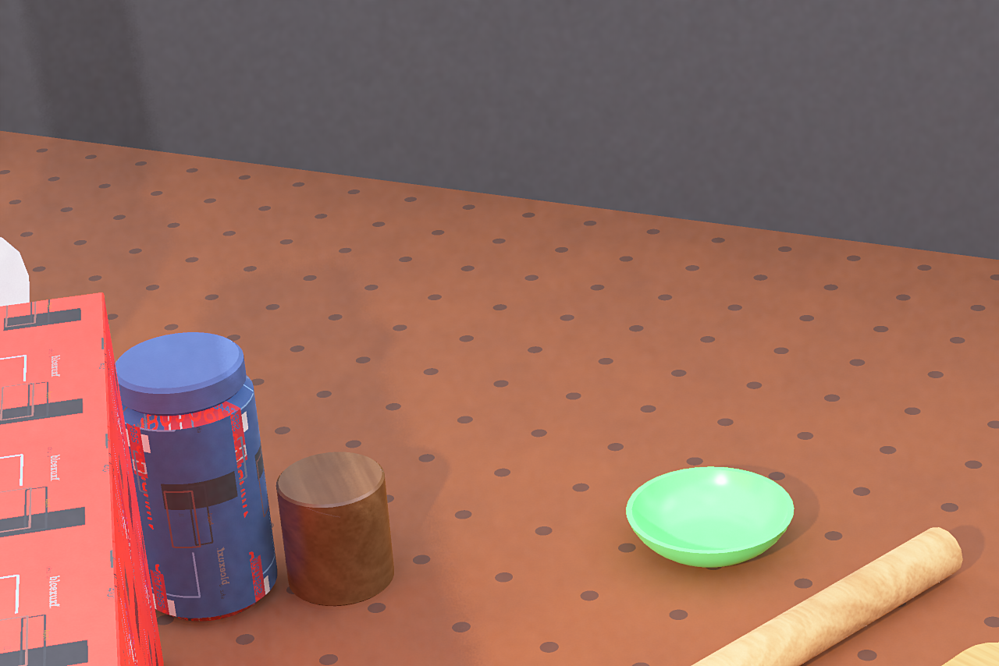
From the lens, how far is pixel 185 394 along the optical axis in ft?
3.271

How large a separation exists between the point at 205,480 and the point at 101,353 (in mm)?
150

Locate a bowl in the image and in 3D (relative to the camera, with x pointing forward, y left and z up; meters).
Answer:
(709, 515), at (1.108, -0.111, -0.096)

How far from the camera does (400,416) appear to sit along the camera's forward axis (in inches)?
48.73

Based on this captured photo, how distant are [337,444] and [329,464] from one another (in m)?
0.142

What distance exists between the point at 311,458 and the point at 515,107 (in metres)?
0.487

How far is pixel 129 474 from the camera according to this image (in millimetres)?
938

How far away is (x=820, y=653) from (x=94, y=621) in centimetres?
41.3

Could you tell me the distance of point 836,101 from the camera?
138.4 centimetres

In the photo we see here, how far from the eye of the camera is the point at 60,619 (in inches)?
27.63

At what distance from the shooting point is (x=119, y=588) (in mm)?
731

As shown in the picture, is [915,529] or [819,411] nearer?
[915,529]

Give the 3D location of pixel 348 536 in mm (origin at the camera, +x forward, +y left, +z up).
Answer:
(1043, 75, -101)

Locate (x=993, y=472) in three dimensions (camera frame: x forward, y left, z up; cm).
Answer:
(113.7, -26.7, -7.6)

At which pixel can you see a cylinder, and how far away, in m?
(335, 528), 1.039 m

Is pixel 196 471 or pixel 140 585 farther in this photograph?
pixel 196 471

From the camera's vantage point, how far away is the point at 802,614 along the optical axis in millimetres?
984

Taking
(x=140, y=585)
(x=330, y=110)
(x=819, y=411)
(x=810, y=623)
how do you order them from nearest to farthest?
(x=140, y=585) < (x=810, y=623) < (x=819, y=411) < (x=330, y=110)

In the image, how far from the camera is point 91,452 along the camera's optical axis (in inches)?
31.68
